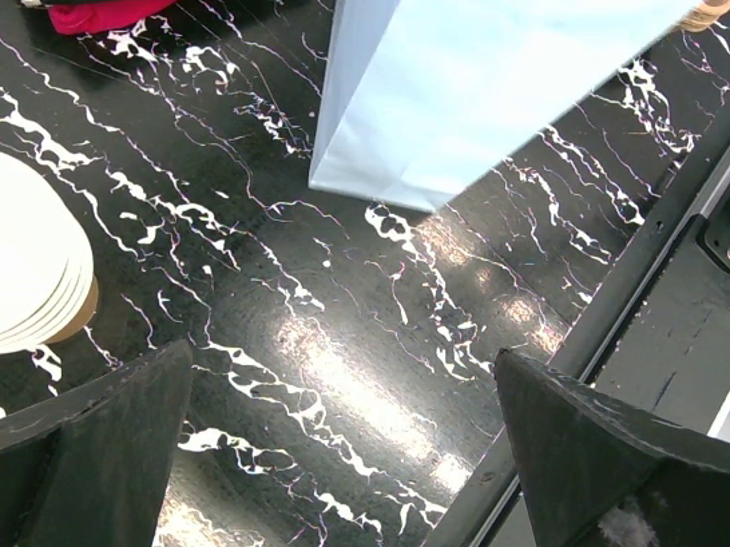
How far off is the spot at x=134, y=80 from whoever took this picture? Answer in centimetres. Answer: 39.8 cm
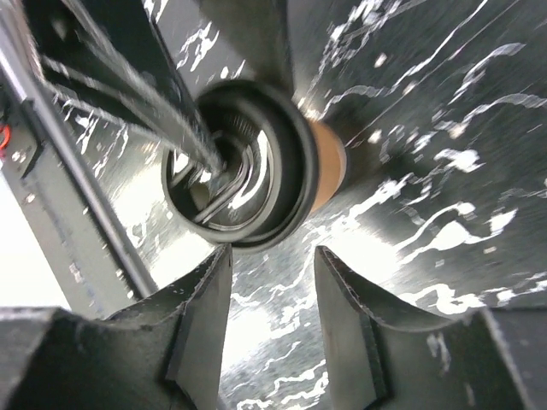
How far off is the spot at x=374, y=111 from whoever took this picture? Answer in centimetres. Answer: 22.3 cm
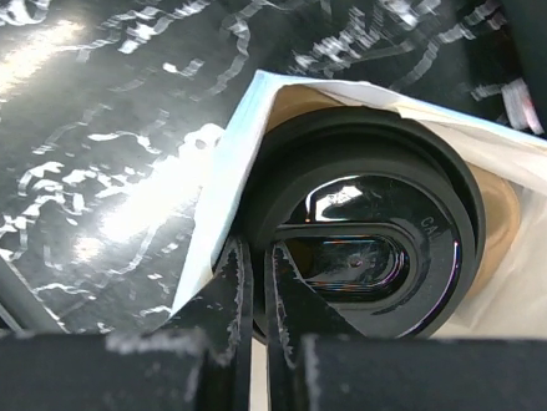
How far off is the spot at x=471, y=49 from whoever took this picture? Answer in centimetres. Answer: 35.8 cm
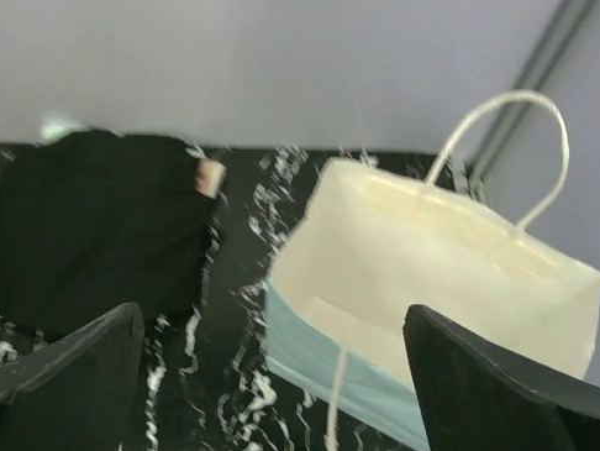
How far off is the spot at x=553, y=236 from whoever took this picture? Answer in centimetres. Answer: 54.3 cm
